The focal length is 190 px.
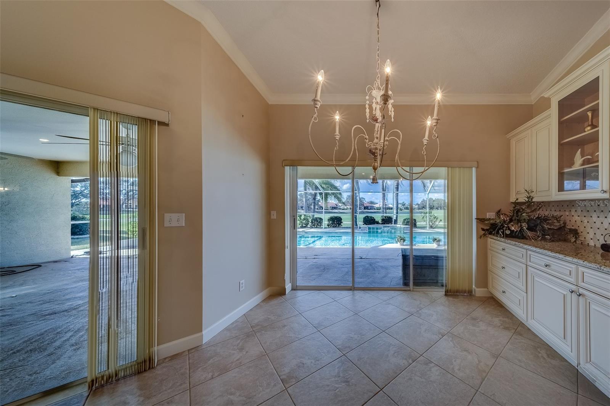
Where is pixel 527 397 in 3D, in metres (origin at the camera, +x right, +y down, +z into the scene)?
(1.53, 1.34, 1.30)

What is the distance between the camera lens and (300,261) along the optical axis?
3.49 meters

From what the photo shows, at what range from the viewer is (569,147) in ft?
6.15

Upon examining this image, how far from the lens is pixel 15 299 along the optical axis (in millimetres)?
2178

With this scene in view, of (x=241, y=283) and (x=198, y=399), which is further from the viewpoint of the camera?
(x=241, y=283)

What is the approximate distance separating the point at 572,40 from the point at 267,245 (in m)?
4.05

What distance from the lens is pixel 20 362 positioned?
1.52 metres

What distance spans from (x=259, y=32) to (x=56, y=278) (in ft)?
14.1

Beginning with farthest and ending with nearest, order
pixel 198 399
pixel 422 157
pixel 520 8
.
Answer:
pixel 422 157 > pixel 520 8 > pixel 198 399

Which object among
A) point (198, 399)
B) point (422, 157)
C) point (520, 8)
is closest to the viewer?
point (198, 399)

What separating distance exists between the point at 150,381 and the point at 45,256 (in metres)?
3.03

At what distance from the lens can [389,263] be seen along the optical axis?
3.36m

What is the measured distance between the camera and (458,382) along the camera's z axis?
1.41 metres

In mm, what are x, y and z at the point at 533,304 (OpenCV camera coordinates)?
(2331, 1038, 1926)

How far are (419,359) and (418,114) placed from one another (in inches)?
116

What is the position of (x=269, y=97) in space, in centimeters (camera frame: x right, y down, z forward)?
(-52, -155, 279)

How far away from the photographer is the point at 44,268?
2.83m

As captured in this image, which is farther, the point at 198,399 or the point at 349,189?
the point at 349,189

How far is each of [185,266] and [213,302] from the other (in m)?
0.50

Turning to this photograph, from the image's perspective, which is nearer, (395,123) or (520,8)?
(520,8)

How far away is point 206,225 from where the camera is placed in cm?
183

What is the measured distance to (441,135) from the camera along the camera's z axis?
9.02 feet

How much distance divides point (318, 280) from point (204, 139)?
2.60 m
